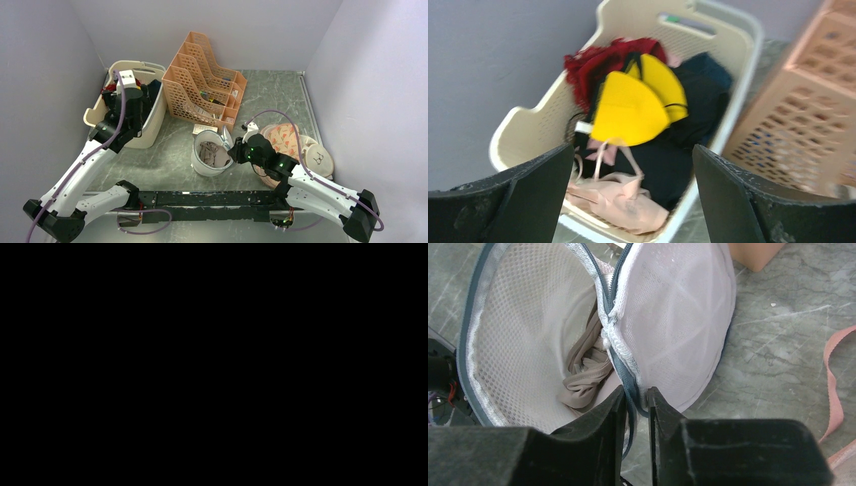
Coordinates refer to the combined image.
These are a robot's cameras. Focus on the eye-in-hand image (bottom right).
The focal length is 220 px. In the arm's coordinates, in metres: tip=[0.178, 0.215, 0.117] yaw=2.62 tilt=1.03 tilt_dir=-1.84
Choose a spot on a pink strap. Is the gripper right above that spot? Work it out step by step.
Pink strap: pixel (834, 379)
Where the gripper would land: (678, 389)
Offset right in the picture ~ 0.140 m
Offset up in the picture ~ 0.008 m
Picture right, in the arm's axes = (cos(yaw), sin(yaw)) = (cos(2.62), sin(2.62)) = (-0.867, 0.498)
Picture up, in the arm's axes = (-sin(yaw), cos(yaw)) = (-0.498, -0.867)
Move = offset right * picture right + offset up * picture up = 0.140 * (-0.867, 0.498) + 0.008 * (-0.498, -0.867) = (-0.125, 0.063) m
New position = tip + move = (0.178, 0.215) + (-0.125, 0.063) = (0.053, 0.278) m
Length of the move = sqrt((-0.125)**2 + 0.063**2) = 0.140 m
Lined up (within 0.02 m)? 0.140 >= 0.02, so no
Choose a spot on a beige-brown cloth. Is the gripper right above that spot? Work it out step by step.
Beige-brown cloth: pixel (584, 374)
Where the gripper would land: (678, 389)
Offset right in the picture ~ -0.084 m
Offset up in the picture ~ 0.016 m
Picture right, in the arm's axes = (cos(yaw), sin(yaw)) = (cos(2.62), sin(2.62)) = (-0.867, 0.498)
Picture up, in the arm's axes = (-sin(yaw), cos(yaw)) = (-0.498, -0.867)
Move = offset right * picture right + offset up * picture up = -0.084 * (-0.867, 0.498) + 0.016 * (-0.498, -0.867) = (0.065, -0.056) m
New position = tip + move = (0.178, 0.215) + (0.065, -0.056) = (0.243, 0.159) m
Length of the move = sqrt(0.065**2 + (-0.056)**2) = 0.086 m
Lined up (within 0.02 m)? 0.086 >= 0.02, so no
